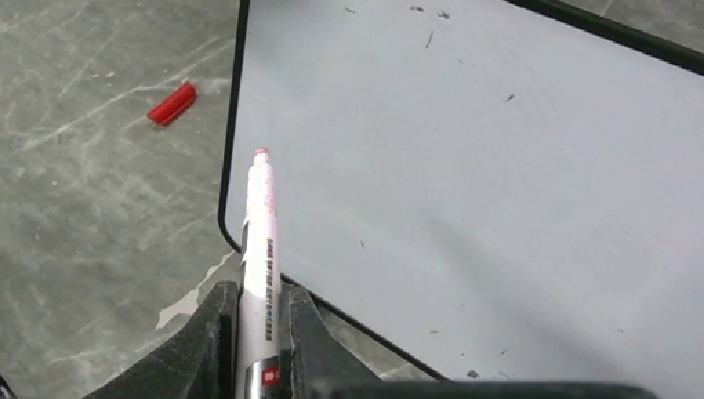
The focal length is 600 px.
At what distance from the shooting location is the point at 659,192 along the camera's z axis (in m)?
0.24

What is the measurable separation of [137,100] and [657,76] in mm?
375

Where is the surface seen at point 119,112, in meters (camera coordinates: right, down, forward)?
(-0.187, -0.070, 0.467)

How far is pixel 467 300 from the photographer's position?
0.31 metres

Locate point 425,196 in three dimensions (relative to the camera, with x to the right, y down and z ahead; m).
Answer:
(0.035, -0.001, 0.295)

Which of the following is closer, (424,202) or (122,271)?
(424,202)

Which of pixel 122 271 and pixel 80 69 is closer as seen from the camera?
pixel 122 271

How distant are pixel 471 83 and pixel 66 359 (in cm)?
32.4

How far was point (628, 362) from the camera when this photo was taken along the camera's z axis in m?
0.28

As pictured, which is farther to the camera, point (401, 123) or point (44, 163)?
point (44, 163)

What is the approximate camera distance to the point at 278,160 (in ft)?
1.10

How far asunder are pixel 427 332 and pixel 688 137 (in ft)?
0.54

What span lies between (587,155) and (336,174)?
123 millimetres

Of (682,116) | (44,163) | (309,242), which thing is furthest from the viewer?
(44,163)

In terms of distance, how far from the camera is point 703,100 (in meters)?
0.22

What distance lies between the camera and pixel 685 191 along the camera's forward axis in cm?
23.5

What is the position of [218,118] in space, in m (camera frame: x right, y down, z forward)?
(-0.103, -0.063, 0.457)

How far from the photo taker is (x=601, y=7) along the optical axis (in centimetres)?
46.3

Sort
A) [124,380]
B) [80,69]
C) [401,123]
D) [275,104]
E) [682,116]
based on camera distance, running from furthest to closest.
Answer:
[80,69], [275,104], [401,123], [682,116], [124,380]

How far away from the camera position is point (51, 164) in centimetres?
45.4

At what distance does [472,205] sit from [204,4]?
1.072 ft

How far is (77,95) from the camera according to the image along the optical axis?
47.7cm

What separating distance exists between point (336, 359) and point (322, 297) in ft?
0.91
